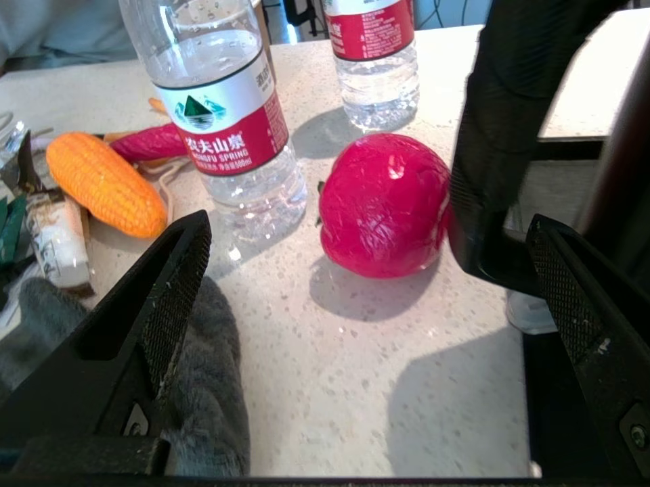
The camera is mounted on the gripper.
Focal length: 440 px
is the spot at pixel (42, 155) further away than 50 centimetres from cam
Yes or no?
No.
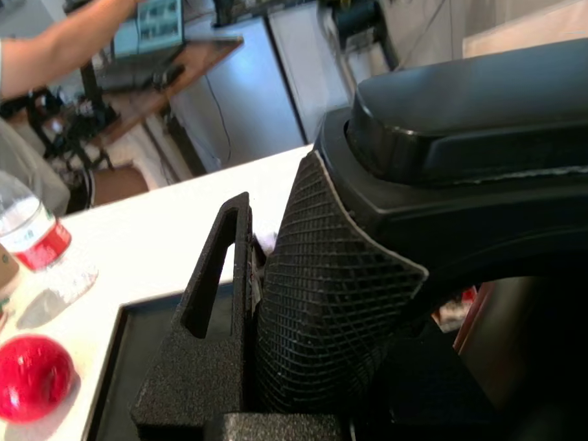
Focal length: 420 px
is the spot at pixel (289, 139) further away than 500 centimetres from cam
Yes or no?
No.
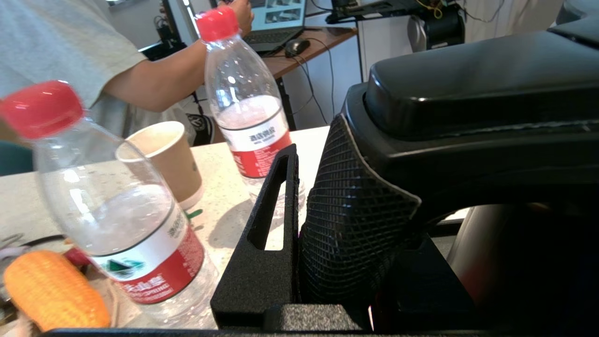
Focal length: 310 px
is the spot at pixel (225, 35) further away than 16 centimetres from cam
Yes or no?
Yes.
